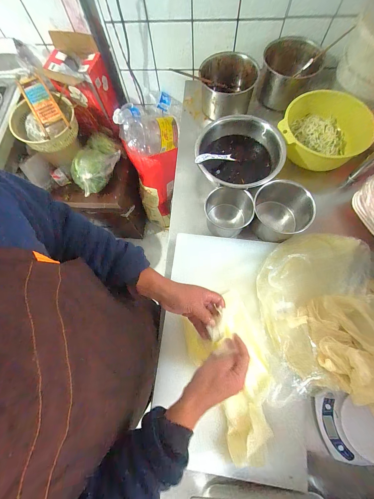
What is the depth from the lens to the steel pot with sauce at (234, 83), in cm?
78.4
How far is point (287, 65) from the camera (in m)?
0.701
